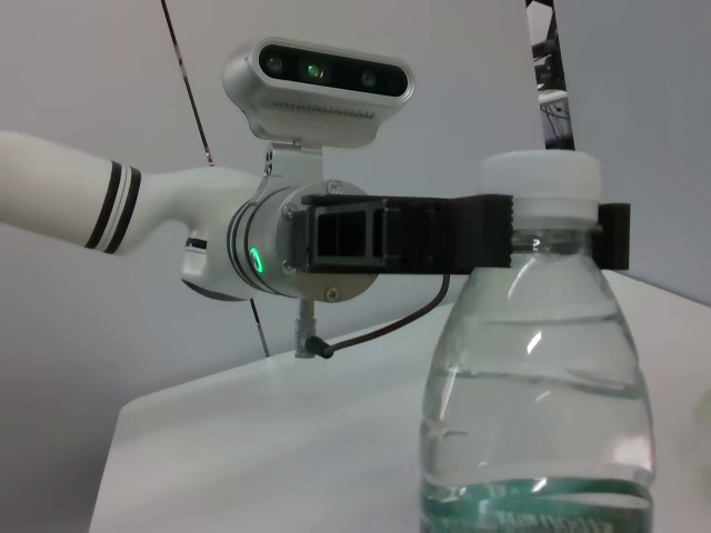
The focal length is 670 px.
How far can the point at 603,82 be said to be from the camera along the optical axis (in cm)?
73.2

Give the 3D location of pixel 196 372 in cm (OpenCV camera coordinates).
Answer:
(-19.5, 12.2, 78.8)

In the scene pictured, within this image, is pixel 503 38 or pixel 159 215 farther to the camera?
pixel 503 38

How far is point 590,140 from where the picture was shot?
791mm

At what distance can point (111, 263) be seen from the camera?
2.399 feet

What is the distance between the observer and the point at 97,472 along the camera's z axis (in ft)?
2.55

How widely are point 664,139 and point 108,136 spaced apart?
0.56 meters

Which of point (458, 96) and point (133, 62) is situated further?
point (458, 96)

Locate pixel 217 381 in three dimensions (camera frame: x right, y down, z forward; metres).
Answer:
(-0.164, 0.127, 0.758)

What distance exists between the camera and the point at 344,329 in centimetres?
82.2

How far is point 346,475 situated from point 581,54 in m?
0.53

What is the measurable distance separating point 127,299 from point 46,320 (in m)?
0.08

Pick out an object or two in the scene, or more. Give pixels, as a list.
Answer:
- cap [541,179]

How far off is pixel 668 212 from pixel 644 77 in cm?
13.8

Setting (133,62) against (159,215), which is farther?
(133,62)

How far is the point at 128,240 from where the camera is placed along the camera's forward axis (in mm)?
376

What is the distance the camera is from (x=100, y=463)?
0.78 m

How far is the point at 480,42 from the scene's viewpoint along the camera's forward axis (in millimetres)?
774
